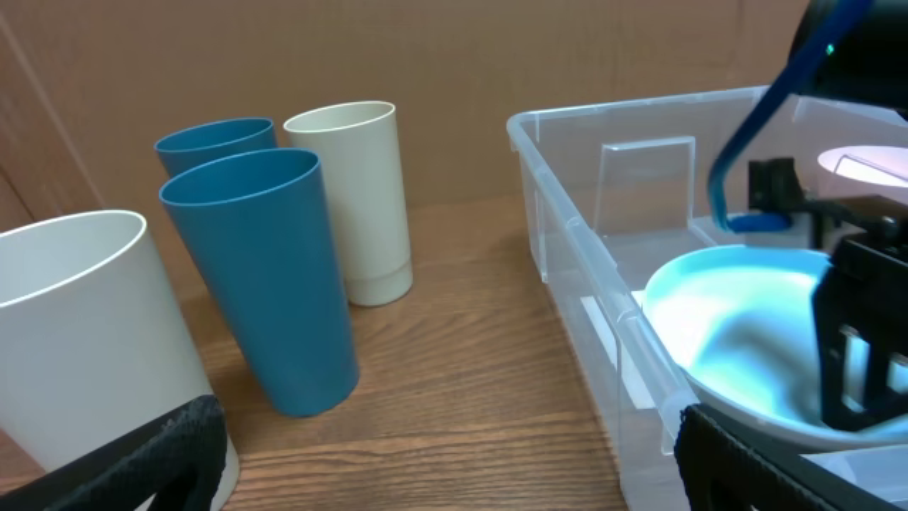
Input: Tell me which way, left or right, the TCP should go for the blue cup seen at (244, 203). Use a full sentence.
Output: Relative to my fingers, the blue cup seen at (244, 203) is on my left.
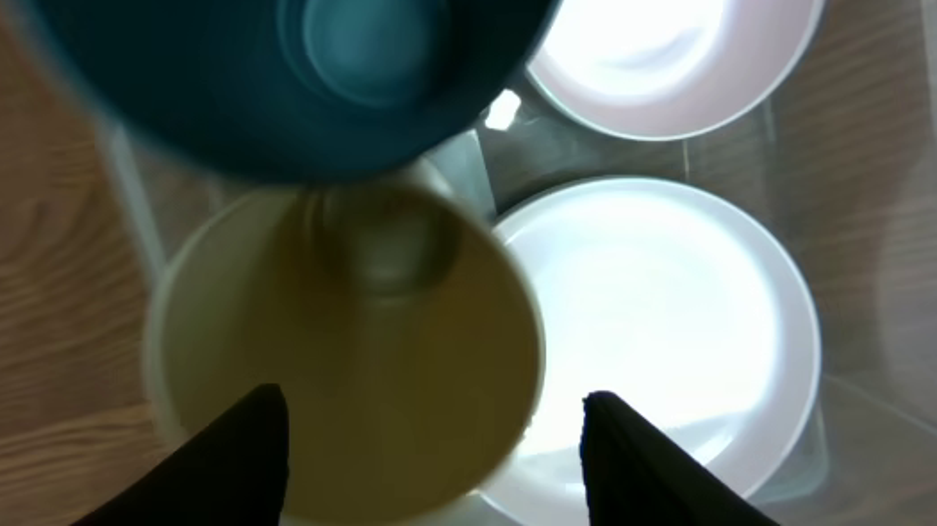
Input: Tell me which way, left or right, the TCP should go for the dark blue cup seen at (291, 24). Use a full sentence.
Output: Relative to my fingers, the dark blue cup seen at (291, 24) is on my left.
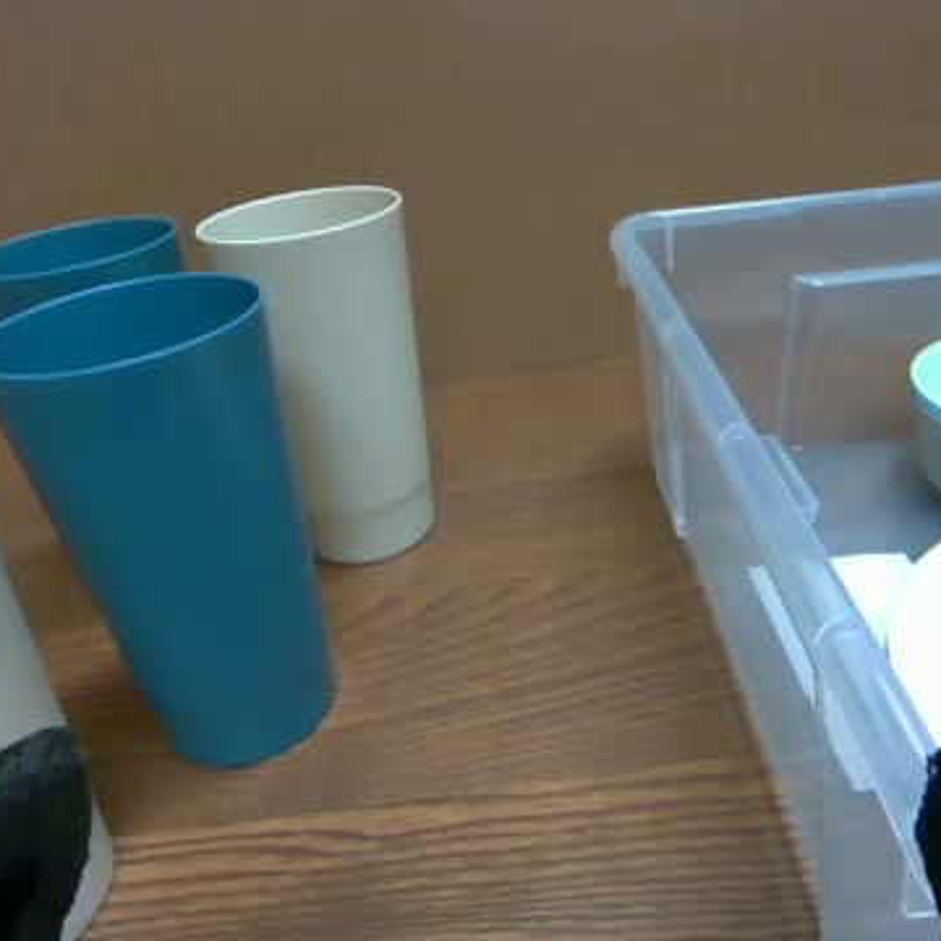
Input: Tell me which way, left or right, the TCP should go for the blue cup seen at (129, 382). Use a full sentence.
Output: Relative to my fingers, the blue cup seen at (129, 382) is on my left.
